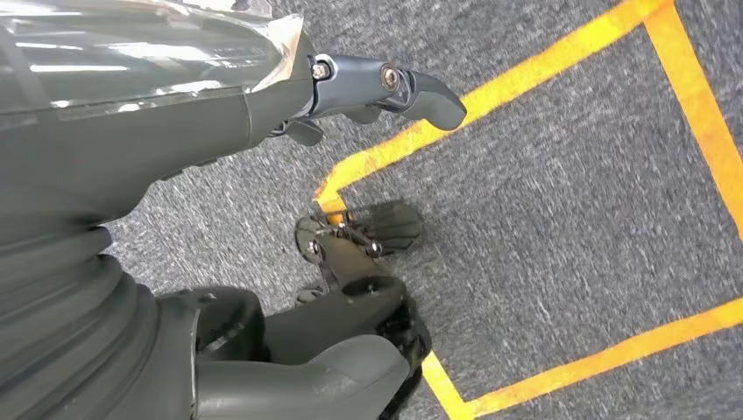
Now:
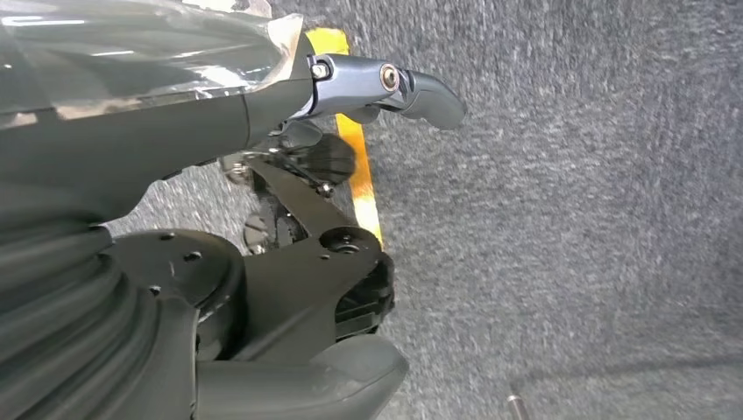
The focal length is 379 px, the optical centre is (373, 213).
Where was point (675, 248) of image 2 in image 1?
out of view
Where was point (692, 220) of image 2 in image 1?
out of view
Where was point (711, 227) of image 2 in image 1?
out of view
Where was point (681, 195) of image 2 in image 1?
out of view
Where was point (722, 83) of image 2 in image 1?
out of view
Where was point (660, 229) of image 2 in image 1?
out of view
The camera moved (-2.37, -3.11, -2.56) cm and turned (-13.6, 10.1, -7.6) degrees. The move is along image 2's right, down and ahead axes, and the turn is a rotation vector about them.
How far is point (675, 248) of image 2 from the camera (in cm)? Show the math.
Match in image 1: out of view, so can't triangulate
Depth by eye ≈ 43.4 cm
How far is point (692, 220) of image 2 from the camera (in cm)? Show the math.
Match in image 1: out of view, so can't triangulate
Depth by eye ≈ 41.2 cm
